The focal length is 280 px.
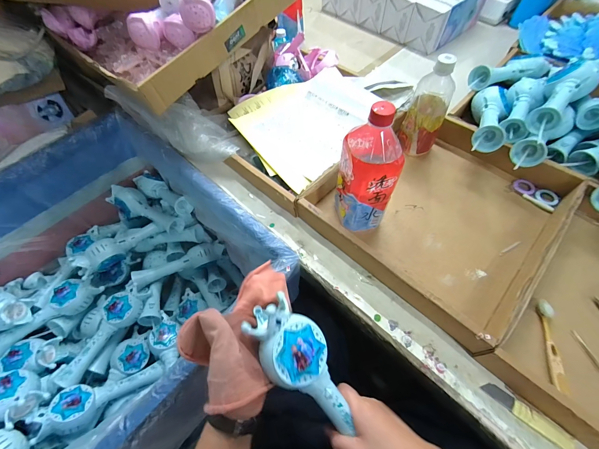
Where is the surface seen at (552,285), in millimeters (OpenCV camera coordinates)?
(388, 94, 425)

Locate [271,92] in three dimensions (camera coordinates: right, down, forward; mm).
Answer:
(-62, -296, 623)

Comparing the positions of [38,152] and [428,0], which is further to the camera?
[428,0]

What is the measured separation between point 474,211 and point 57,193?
932mm

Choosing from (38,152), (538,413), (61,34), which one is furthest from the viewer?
(38,152)

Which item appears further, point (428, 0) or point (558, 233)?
point (428, 0)

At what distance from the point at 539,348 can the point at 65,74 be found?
1291mm

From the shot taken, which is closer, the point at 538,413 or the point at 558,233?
the point at 538,413

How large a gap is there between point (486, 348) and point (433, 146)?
0.408 m

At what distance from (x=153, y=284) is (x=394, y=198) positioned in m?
0.616

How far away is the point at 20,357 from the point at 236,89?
2.356 ft

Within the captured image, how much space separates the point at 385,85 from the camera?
0.612 m

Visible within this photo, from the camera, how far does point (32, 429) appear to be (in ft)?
1.654

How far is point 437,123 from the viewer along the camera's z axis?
1.716 feet

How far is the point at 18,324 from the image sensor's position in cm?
58.7

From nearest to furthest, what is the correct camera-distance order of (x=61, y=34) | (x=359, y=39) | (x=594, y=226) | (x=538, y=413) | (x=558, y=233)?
(x=538, y=413) < (x=558, y=233) < (x=594, y=226) < (x=61, y=34) < (x=359, y=39)

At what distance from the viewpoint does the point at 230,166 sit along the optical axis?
1.832 feet

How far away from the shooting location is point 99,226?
2.559ft

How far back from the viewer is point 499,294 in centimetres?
42.7

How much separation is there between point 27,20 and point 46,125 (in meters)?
0.222

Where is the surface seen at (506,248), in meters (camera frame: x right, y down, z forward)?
(0.352, 0.040, 0.471)

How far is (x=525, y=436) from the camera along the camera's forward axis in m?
0.345

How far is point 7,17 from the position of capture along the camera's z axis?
0.541m
